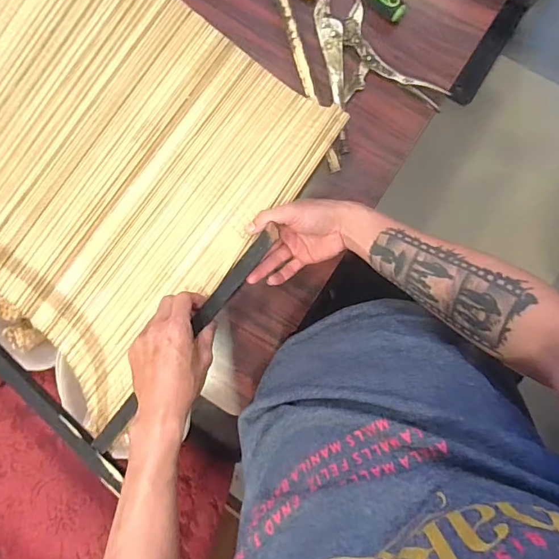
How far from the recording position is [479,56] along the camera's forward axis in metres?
1.223

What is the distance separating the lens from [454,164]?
4.429ft

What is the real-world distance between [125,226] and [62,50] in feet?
0.923

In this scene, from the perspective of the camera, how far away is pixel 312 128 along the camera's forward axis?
1.725 feet

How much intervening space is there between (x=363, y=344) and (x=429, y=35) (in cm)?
45.3

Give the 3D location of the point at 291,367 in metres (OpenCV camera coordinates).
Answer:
(0.012, 0.089, 0.452)

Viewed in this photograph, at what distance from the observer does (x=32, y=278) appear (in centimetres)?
62.5

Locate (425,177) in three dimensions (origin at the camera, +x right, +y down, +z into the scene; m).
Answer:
(0.484, -0.348, 1.370)

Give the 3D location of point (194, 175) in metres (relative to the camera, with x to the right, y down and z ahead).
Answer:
(-0.126, -0.155, 0.590)

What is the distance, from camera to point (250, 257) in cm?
45.8

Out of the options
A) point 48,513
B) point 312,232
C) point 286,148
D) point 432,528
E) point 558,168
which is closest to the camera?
point 432,528

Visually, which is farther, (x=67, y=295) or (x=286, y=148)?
(x=67, y=295)

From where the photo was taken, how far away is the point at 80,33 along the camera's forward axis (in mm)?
569

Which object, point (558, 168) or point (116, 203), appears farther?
point (558, 168)

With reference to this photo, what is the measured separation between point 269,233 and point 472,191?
1.124m

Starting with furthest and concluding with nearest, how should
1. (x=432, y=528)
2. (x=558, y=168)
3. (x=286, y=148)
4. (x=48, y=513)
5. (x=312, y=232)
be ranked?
(x=558, y=168), (x=48, y=513), (x=286, y=148), (x=312, y=232), (x=432, y=528)

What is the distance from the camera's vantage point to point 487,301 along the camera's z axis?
36.8 centimetres

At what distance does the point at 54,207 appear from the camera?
23.97 inches

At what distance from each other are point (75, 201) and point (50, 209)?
4.0 centimetres

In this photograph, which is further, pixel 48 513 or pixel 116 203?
pixel 48 513

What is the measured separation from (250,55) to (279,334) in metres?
0.410

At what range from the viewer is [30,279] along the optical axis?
625 mm

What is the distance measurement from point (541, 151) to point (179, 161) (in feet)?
3.840
